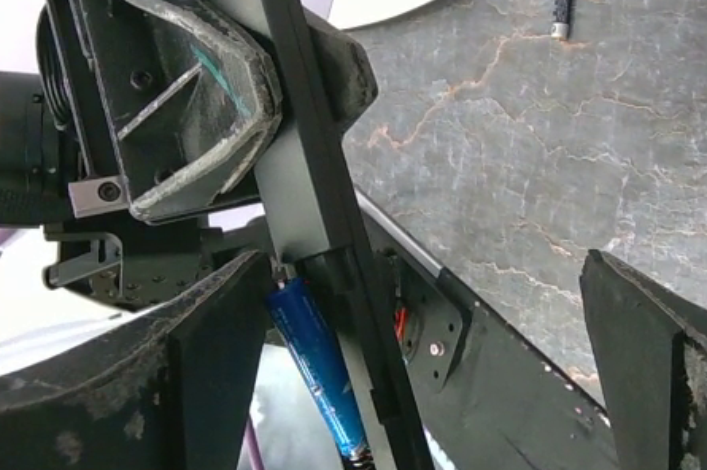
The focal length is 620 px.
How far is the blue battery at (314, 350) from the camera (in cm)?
14.0
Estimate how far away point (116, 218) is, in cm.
28.7
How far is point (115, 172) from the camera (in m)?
0.188
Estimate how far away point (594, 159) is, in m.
0.359
